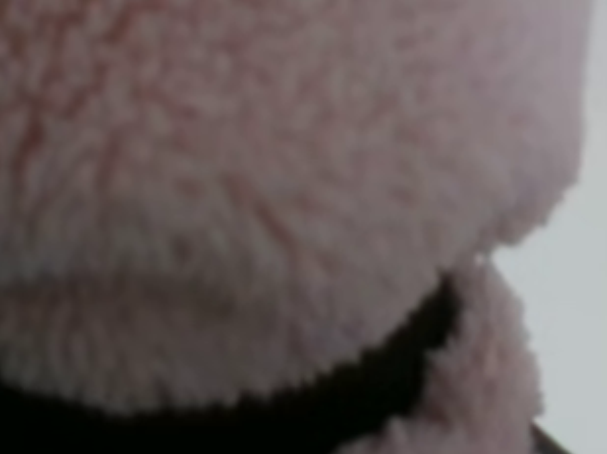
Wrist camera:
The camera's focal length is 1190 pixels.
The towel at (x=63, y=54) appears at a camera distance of 3 inches.
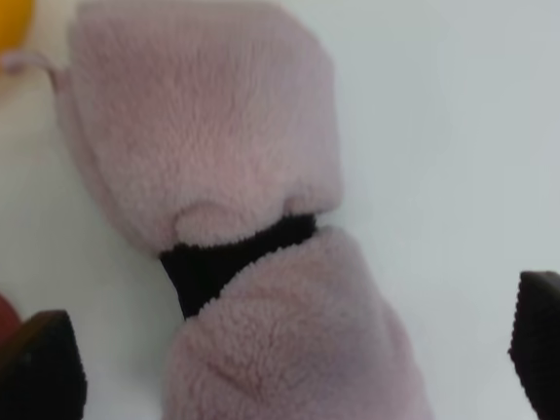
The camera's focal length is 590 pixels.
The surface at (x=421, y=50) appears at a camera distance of 10 inches.
